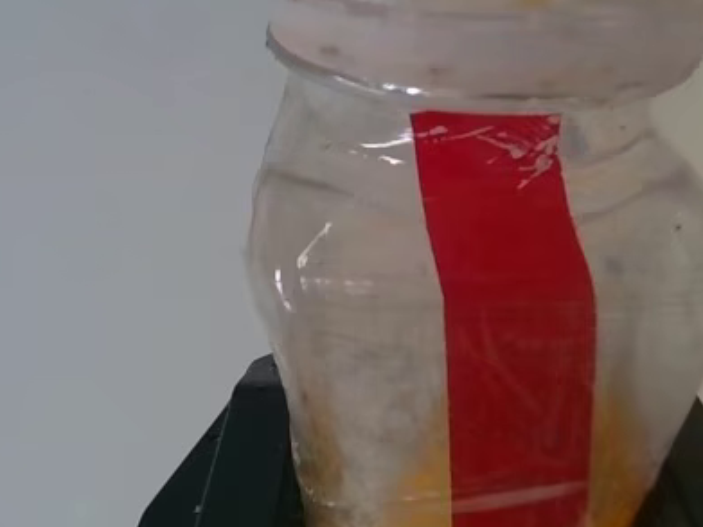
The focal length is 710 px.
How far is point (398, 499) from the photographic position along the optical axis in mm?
62

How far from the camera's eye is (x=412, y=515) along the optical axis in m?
0.062

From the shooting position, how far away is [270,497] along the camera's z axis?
6.2 centimetres

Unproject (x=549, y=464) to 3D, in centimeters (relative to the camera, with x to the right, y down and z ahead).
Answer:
(1.7, 1.7, 6.0)

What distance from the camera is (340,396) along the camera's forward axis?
0.062 metres

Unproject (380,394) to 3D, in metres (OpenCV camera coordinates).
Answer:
(0.003, 0.011, 0.061)

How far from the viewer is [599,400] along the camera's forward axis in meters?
0.059

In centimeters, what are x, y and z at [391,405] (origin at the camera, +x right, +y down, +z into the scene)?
(0.3, 1.2, 6.1)

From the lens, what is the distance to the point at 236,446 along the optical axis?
0.067 meters

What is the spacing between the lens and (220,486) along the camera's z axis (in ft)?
0.209

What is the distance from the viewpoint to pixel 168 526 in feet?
0.204

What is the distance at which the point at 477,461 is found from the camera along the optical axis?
6.0cm
